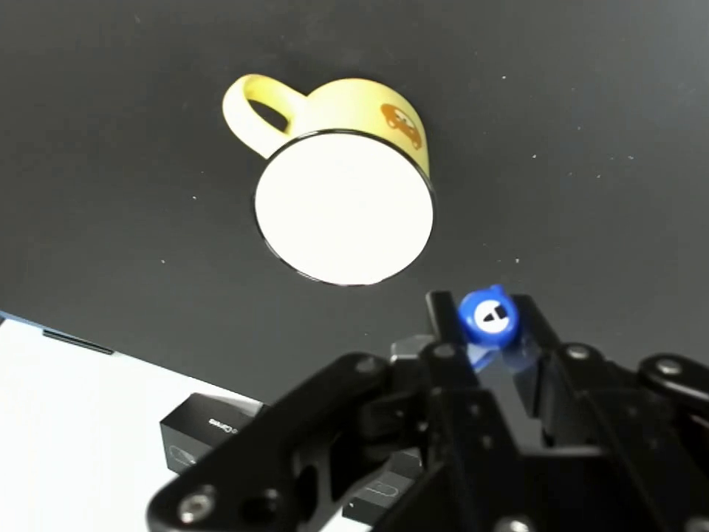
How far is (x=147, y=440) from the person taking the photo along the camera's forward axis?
0.88 meters

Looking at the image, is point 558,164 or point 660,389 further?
point 558,164

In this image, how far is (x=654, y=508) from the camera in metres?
0.07

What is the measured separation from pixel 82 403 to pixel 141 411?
90mm

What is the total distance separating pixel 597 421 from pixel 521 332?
5.5cm

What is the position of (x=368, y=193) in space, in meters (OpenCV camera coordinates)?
(0.007, -0.036, 0.270)

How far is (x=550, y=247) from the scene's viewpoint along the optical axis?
38.6 centimetres

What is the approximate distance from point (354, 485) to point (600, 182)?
0.30m

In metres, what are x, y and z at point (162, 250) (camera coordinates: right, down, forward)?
(-0.145, -0.012, 0.422)

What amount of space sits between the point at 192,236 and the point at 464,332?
305 millimetres

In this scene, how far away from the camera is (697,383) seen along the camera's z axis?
110 mm

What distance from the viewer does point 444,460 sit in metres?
0.09

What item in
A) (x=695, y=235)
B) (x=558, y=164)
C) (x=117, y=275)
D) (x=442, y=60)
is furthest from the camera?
(x=117, y=275)

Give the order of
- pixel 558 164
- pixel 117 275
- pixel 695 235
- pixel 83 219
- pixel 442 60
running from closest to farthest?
pixel 442 60
pixel 558 164
pixel 695 235
pixel 83 219
pixel 117 275

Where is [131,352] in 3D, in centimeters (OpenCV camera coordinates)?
(-20.0, 7.8, 50.0)

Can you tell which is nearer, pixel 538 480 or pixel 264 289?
pixel 538 480

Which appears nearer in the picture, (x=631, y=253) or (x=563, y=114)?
(x=563, y=114)

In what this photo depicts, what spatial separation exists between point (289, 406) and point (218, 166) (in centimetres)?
29.1

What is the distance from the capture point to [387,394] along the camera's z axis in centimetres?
12.0

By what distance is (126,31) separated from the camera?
320 mm

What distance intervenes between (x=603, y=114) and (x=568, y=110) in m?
0.02

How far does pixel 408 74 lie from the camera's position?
1.045ft

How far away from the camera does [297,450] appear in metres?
0.10
